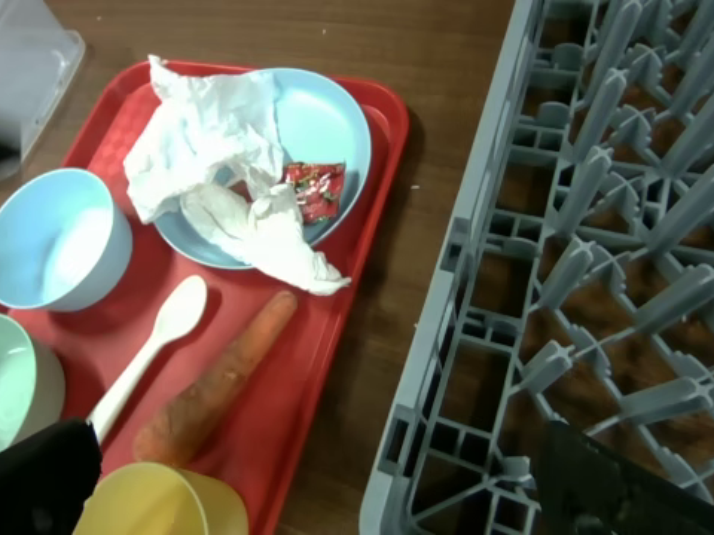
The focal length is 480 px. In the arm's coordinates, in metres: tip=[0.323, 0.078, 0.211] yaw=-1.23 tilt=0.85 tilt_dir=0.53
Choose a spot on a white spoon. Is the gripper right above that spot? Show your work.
White spoon: at (183, 309)
Where the gripper would land: (372, 458)
Gap right in the picture ≈ -0.143 m
Gap up in the picture ≈ 0.104 m
Picture right, in the arm's axes = (cos(yaw), sin(yaw)) = (cos(-1.23), sin(-1.23)) = (0.334, -0.942)
Picture up, in the arm's axes = (-sin(yaw), cos(yaw)) = (0.942, 0.334)
Move = gap right × picture right + gap up × picture up = -0.143 × (0.334, -0.942) + 0.104 × (0.942, 0.334) = (0.050, 0.169) m
New position = tip + move = (0.323, 0.078) + (0.050, 0.169) = (0.373, 0.247) m
Length of the move = √(0.050² + 0.169²) = 0.176 m
Lined up (within 0.02 m)? 0.176 ≥ 0.02, so no
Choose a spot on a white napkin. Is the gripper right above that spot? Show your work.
White napkin: at (208, 133)
Where the gripper would land: (372, 458)
Gap right in the picture ≈ -0.132 m
Gap up in the picture ≈ 0.251 m
Picture right, in the arm's axes = (cos(yaw), sin(yaw)) = (cos(-1.23), sin(-1.23)) = (0.334, -0.942)
Picture up, in the arm's axes = (-sin(yaw), cos(yaw)) = (0.942, 0.334)
Move = gap right × picture right + gap up × picture up = -0.132 × (0.334, -0.942) + 0.251 × (0.942, 0.334) = (0.192, 0.208) m
New position = tip + move = (0.323, 0.078) + (0.192, 0.208) = (0.515, 0.286) m
Length of the move = √(0.192² + 0.208²) = 0.283 m
Lined up (within 0.02 m)? 0.283 ≥ 0.02, so no
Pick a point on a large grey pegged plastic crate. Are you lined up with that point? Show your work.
Large grey pegged plastic crate: at (638, 109)
Where the gripper would land: (372, 458)
Gap right in the picture ≈ 0.187 m
Gap up in the picture ≈ 0.228 m
Picture right, in the arm's axes = (cos(yaw), sin(yaw)) = (cos(-1.23), sin(-1.23)) = (0.334, -0.942)
Picture up, in the arm's axes = (-sin(yaw), cos(yaw)) = (0.942, 0.334)
Move = gap right × picture right + gap up × picture up = 0.187 × (0.334, -0.942) + 0.228 × (0.942, 0.334) = (0.277, -0.100) m
New position = tip + move = (0.323, 0.078) + (0.277, -0.100) = (0.600, -0.022) m
Length of the move = √(0.277² + (-0.100)²) = 0.294 m
Lined up (within 0.02 m)? 0.294 ≥ 0.02, so no
